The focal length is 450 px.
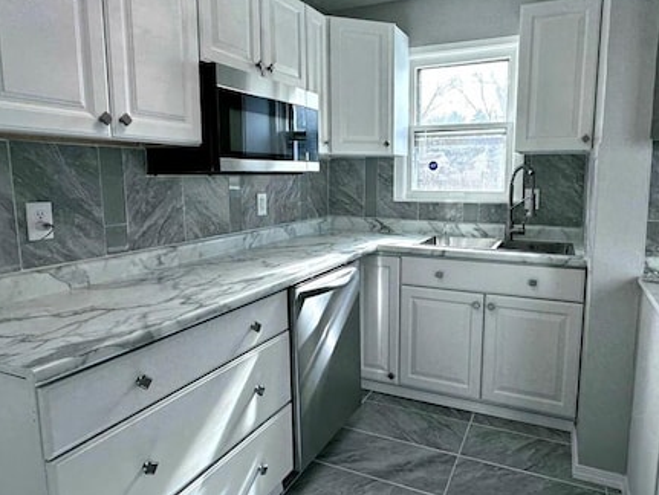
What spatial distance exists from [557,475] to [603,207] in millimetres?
1170

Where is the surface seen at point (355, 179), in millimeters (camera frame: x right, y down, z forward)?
(190, -486, 3148)

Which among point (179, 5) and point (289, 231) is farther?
point (289, 231)

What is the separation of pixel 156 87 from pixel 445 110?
2.00 m

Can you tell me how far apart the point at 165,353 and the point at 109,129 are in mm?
684

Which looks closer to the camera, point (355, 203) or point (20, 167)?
point (20, 167)

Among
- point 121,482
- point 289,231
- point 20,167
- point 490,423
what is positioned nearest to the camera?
point 121,482

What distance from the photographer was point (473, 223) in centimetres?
282

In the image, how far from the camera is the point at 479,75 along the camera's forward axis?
9.18 ft

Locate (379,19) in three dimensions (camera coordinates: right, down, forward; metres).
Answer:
(0.35, -1.55, 2.97)

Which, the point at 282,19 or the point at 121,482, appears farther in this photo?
the point at 282,19

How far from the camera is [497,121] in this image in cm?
276

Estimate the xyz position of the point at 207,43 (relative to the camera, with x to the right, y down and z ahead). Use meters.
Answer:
(-0.45, -0.77, 1.68)

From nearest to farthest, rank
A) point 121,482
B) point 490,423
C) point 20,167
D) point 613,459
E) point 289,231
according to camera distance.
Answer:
point 121,482 < point 20,167 < point 613,459 < point 490,423 < point 289,231

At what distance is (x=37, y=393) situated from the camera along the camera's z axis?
37.0 inches

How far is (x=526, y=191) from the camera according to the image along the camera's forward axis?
8.59 ft

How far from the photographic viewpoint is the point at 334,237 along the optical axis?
2.82 metres

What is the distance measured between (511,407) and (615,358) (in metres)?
0.70

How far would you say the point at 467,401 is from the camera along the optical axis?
2.44 meters

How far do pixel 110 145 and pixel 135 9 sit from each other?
495 mm

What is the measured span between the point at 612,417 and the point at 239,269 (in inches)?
65.5

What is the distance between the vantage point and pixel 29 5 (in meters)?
1.14

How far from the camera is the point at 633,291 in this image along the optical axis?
1702 millimetres
